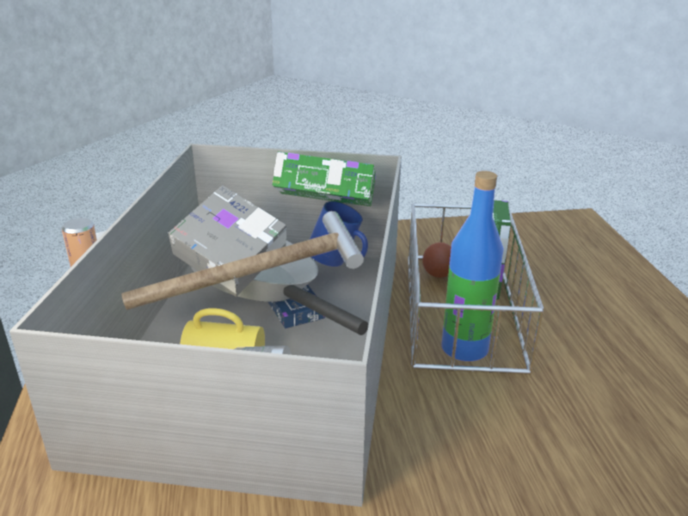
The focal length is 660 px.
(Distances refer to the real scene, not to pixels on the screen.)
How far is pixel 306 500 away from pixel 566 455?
348mm

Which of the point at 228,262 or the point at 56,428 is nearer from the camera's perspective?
the point at 56,428

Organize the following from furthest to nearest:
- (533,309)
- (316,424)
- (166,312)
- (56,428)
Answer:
1. (166,312)
2. (533,309)
3. (56,428)
4. (316,424)

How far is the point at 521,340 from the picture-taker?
3.530ft

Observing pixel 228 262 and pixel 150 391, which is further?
pixel 228 262

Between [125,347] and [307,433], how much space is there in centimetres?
22.4

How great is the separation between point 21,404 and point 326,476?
0.476 m

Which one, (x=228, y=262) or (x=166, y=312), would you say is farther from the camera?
(x=166, y=312)

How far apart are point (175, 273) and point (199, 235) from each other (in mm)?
252

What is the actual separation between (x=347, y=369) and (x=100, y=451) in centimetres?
35.0

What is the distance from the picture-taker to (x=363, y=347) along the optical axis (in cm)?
106.6

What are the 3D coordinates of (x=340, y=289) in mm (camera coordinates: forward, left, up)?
(1213, 6, -58)

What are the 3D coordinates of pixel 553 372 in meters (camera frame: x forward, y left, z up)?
(1.019, -0.323, -0.177)

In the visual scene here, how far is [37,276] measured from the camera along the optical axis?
2.548 meters

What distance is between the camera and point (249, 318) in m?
1.131

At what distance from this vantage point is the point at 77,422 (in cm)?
79.5

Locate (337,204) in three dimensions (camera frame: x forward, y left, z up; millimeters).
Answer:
(1211, 12, 99)

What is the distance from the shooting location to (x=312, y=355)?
1.046 meters

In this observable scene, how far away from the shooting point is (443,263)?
121.5 centimetres

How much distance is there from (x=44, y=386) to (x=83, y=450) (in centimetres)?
10.3

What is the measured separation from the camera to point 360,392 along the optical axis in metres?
0.710

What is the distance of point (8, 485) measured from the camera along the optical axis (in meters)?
0.824

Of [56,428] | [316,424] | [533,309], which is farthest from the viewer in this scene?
[533,309]
